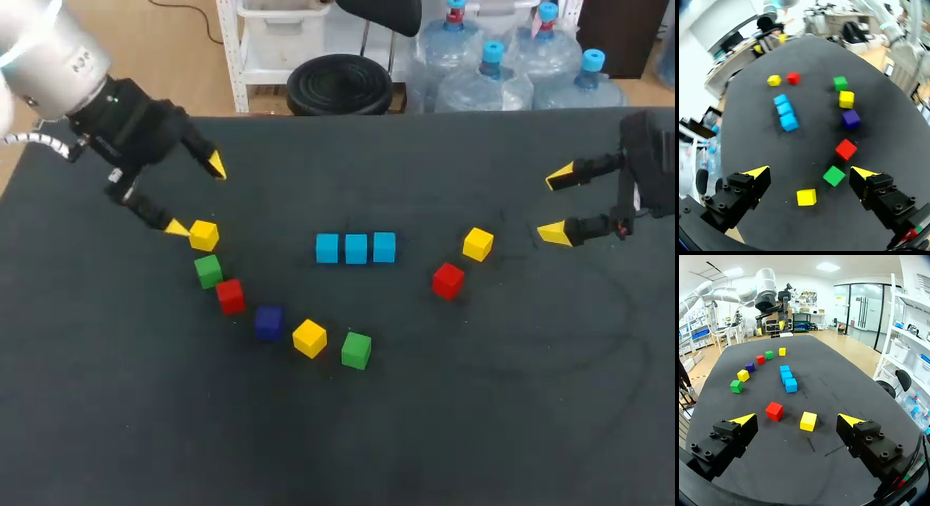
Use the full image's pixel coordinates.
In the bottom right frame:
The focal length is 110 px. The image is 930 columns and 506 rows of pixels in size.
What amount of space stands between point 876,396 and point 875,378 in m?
1.405

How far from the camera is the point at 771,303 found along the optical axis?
352 mm

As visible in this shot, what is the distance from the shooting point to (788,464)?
0.542 ft

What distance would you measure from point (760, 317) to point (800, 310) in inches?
171.67

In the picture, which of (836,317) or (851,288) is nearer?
(851,288)

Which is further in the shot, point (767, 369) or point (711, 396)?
point (767, 369)

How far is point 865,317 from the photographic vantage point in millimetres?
2972

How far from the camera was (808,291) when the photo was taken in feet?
11.447

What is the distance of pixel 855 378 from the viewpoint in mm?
402

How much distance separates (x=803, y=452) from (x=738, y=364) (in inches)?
18.17

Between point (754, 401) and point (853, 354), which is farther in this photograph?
point (853, 354)

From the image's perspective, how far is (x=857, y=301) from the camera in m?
2.958

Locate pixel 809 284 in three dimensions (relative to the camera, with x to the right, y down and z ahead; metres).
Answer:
(0.247, -3.975, 3.262)

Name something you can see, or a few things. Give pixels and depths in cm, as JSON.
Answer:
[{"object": "yellow cube", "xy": [808, 421], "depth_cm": 21.8}]

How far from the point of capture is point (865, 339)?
10.816 feet

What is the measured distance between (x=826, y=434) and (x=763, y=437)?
14.0cm

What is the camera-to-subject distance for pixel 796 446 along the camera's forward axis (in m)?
0.200

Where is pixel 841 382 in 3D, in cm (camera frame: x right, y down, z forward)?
(13.2, 0.9, 37.6)
